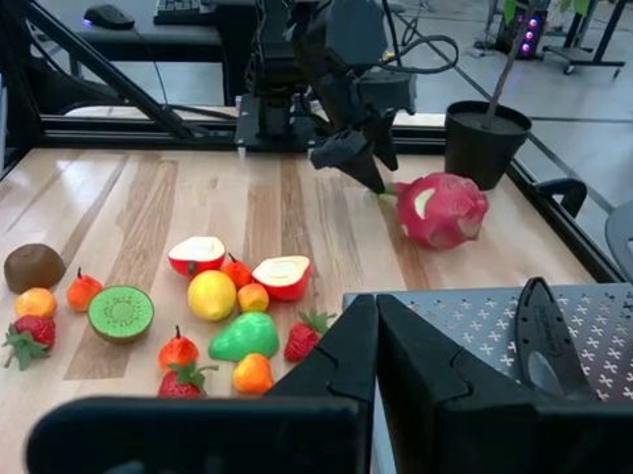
Determine whether the spot at pixel (x=256, y=178) is positioned farther from the camera than the spot at pixel (x=551, y=362). True or false?
=> true
Checking: how far is the spot at pixel (x=590, y=188) from my camera right now? Roughly is fine.
=> 232 centimeters or so.
If you measured from the camera, how much farther would the spot at pixel (x=550, y=37) be than the spot at pixel (x=15, y=78)? Roughly is fine.
=> Roughly 392 centimeters farther from the camera.
i need the depth for the spot at pixel (x=168, y=319)
Roughly is fine.
=> Looks like 41 centimeters.
